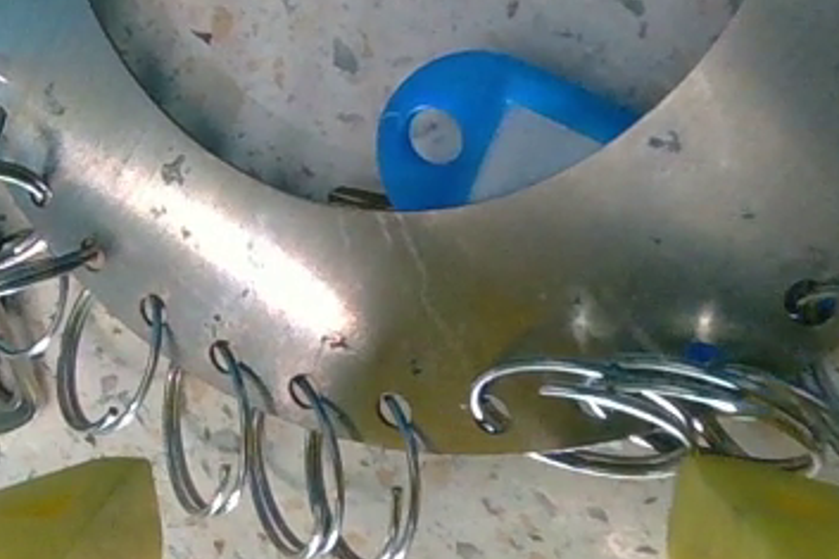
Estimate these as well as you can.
**Tell me the along-axis distance from the gripper's tips to the blue tag.
a. 0.05 metres
b. 0.02 metres
c. 0.01 metres**
b

**What move in the plane at right angles to the fingers makes the tool tip face the blue tag head-on?
a. 0.01 metres to the right and 0.03 metres down
b. 0.01 metres to the right and 0.03 metres up**
b

